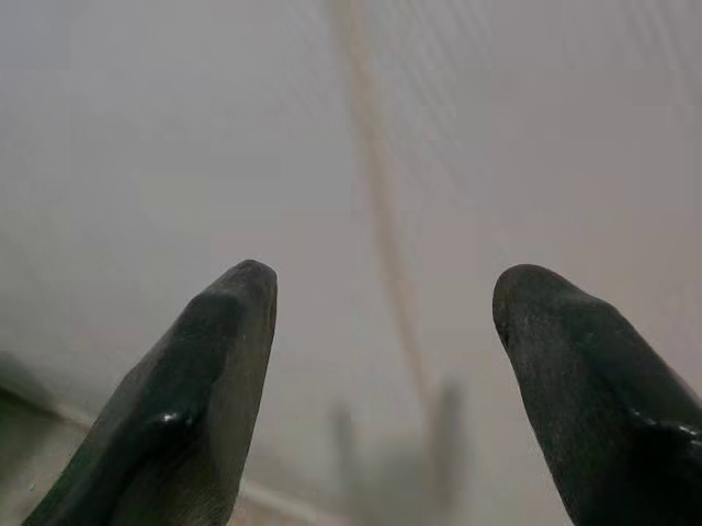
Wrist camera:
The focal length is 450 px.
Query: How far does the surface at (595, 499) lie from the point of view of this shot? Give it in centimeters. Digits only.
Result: 6.5
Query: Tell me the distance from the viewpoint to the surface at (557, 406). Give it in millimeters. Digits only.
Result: 73
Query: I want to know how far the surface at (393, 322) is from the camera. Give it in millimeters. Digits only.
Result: 227
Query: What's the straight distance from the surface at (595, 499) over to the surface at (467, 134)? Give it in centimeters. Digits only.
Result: 10.8
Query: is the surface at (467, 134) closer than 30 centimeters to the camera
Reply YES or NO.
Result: YES
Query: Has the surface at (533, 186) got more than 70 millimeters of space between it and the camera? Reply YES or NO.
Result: YES
